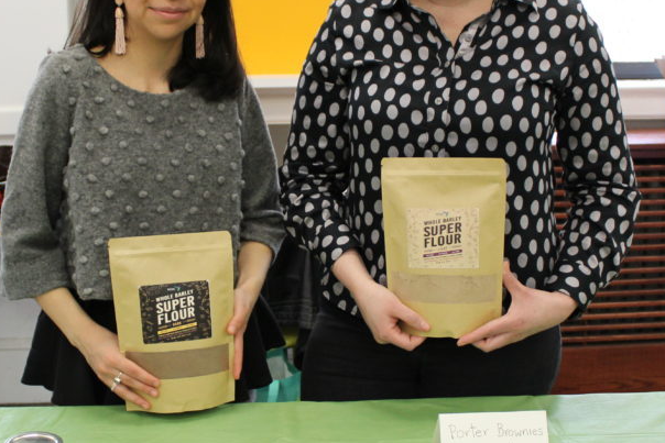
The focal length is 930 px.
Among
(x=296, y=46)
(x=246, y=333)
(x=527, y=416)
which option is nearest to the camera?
(x=527, y=416)

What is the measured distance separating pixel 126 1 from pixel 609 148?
2.58 ft

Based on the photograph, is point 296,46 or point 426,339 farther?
point 296,46

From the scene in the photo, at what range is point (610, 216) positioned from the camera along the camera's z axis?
1451 mm

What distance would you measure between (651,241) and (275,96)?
1309 mm

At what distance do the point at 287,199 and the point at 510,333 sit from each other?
0.42 m

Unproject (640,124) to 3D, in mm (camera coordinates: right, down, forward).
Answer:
(1086, -344, 3349)

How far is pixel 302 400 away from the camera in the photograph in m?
1.53

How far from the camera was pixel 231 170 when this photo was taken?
4.93ft

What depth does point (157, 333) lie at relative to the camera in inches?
52.0

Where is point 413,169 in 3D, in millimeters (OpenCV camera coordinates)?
(111, -72, 1296)

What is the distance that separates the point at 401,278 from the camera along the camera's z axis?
1.32 metres

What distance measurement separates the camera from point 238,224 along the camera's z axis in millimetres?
1533

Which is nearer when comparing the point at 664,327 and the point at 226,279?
the point at 226,279

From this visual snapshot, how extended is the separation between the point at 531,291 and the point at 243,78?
58cm

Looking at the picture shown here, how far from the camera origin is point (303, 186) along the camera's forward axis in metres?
1.52

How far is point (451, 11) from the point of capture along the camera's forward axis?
1.44m

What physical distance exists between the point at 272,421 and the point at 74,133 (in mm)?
533

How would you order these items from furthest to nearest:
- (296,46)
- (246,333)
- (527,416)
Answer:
1. (296,46)
2. (246,333)
3. (527,416)

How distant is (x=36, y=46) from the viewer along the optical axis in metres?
2.88

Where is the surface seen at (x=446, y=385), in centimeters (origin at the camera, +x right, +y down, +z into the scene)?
(18, 26, 148)

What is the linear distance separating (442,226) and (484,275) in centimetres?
9
